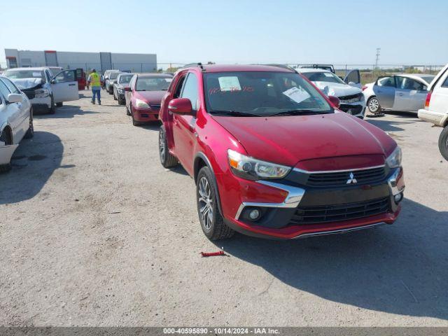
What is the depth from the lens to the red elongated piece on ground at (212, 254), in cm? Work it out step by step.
Edges: (200, 254), (224, 253)
Real size parallel to the image plane ~ 23.0 cm
Size in pixels = sqrt((224 - 200)**2 + (254 - 253)**2) = 24 px
Focal length ~ 370 px
Depth = focal length * real size / size in pixels = 370 * 23.0 / 24 = 354.6 cm
